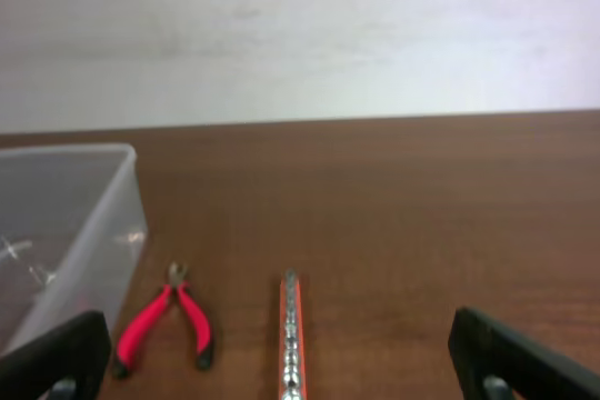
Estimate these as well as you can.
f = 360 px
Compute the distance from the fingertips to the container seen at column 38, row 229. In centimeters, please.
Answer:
39.9 cm
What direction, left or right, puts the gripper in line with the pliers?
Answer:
left
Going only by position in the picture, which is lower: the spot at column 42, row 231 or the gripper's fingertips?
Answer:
the gripper's fingertips
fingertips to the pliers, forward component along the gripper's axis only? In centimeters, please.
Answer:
17.9 cm
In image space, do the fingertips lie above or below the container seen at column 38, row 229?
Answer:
below
